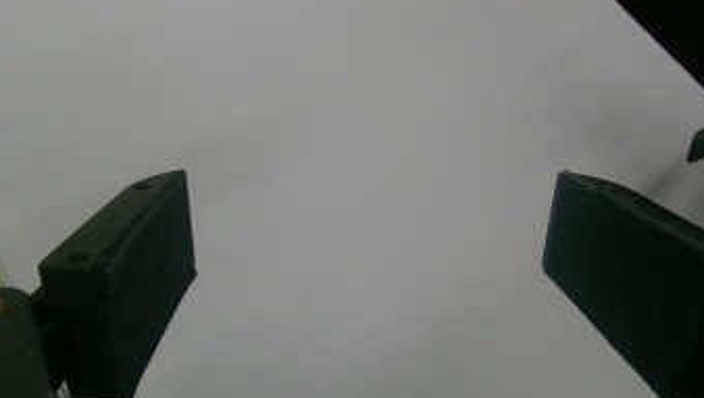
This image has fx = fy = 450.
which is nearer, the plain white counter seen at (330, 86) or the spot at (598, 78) It's the plain white counter seen at (330, 86).
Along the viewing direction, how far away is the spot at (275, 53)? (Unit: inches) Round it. Approximately 11 inches.
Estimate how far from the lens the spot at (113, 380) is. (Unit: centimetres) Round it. Looks like 7 centimetres.
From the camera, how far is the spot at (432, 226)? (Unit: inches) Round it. That's 11 inches.
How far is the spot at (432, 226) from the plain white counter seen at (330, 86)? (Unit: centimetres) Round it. I'd say 11 centimetres.
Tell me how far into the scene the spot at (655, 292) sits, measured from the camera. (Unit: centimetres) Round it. I'd say 8 centimetres.
